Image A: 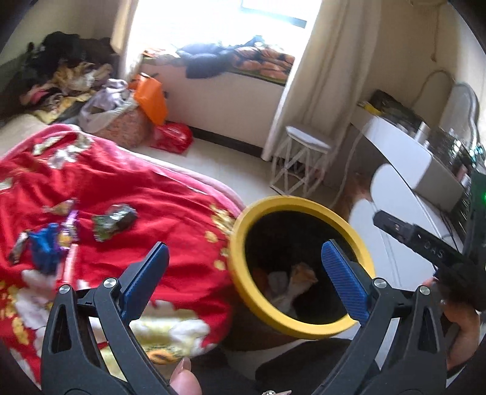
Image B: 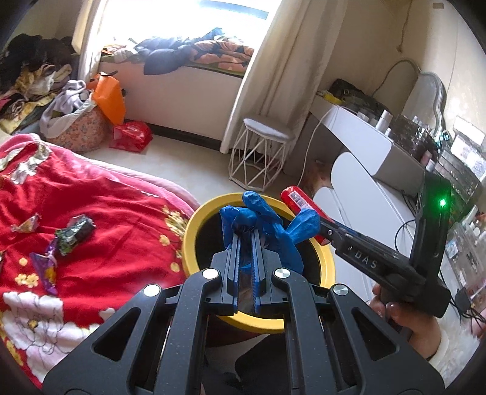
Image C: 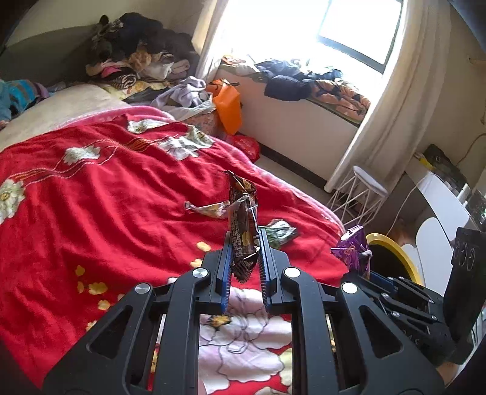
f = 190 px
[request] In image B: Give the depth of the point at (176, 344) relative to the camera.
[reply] Roughly 4.0 cm.
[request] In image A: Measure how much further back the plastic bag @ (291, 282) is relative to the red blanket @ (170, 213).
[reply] 13.1 cm behind.
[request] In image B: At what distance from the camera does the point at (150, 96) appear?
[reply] Roughly 125.7 cm.
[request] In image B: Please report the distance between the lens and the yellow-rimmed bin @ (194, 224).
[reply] I'd estimate 28.5 cm.
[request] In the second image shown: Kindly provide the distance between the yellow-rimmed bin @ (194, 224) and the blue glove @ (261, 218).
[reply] I'd say 18.8 cm.
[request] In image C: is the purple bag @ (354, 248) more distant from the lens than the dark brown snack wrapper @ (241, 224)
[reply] yes
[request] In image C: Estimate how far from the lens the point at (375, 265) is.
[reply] I'd say 39.9 cm.
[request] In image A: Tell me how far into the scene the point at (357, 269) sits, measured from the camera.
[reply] About 7.5 cm from the camera.
